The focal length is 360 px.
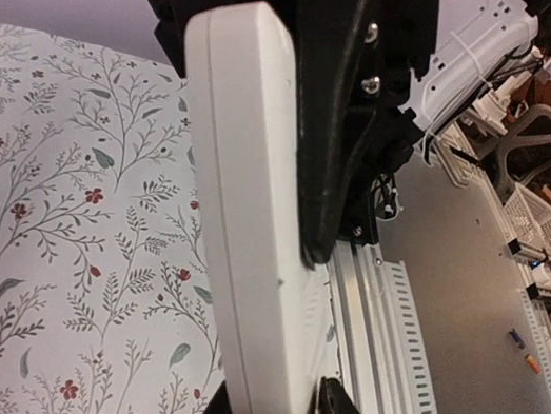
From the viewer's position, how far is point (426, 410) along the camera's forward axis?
0.332 metres

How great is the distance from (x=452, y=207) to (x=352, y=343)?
15.83 inches

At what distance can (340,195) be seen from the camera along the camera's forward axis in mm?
85

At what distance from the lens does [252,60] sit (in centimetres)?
5.6

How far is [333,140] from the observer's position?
0.074 m

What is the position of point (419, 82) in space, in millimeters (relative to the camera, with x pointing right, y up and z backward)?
(157, 136, -356)

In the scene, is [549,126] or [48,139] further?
[549,126]

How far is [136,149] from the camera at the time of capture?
0.374m

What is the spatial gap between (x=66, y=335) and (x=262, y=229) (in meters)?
0.252

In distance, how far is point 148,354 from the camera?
0.256 metres

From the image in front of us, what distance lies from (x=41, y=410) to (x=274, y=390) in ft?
0.766

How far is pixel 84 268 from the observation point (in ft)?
0.894

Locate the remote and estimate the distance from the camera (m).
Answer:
(252, 236), 0.062 m

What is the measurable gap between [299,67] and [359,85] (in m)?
0.039

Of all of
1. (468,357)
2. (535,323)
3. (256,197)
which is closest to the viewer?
(256,197)

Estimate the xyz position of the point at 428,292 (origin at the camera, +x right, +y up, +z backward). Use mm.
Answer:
(207, -116, -449)

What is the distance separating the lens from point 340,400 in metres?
0.077

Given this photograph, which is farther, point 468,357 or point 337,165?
point 468,357
